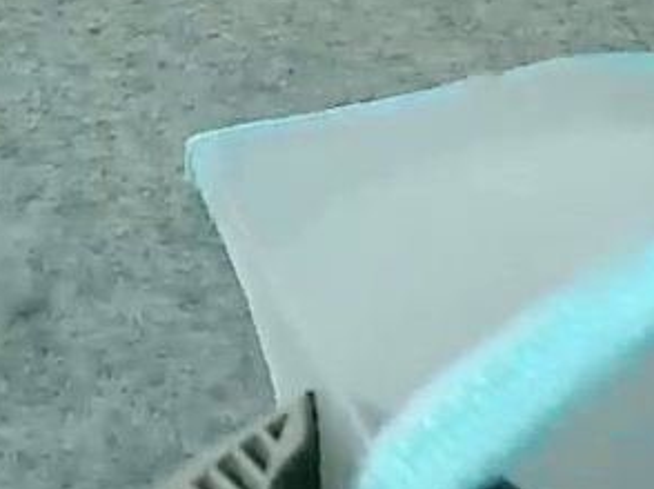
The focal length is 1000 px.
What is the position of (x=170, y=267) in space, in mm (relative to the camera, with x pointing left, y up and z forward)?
(37, -6, 243)

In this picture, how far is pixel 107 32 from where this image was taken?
0.299 m

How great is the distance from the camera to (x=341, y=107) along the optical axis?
0.279 meters

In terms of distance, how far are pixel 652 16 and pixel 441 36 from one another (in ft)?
0.217

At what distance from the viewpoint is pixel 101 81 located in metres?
0.286

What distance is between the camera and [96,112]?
278mm

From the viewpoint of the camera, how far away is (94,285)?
0.240m

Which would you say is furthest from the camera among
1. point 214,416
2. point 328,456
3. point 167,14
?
point 167,14

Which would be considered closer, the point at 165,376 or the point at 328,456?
the point at 328,456

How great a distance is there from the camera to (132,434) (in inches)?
8.45

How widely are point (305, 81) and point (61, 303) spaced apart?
3.67 inches

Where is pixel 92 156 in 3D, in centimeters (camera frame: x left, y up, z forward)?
(6.0, 2.3, 26.7)

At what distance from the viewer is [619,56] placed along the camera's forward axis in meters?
0.289

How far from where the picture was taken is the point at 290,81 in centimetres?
28.4

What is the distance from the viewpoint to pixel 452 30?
0.298 meters

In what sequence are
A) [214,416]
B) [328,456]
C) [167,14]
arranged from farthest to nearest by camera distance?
[167,14], [214,416], [328,456]

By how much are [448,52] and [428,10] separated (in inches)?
0.81

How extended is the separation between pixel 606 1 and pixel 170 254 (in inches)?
6.22

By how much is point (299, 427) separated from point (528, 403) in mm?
37

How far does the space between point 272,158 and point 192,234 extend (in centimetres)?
2.7

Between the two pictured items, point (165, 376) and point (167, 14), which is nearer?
point (165, 376)

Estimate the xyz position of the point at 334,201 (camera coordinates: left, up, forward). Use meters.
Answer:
(-0.002, 0.010, 0.224)
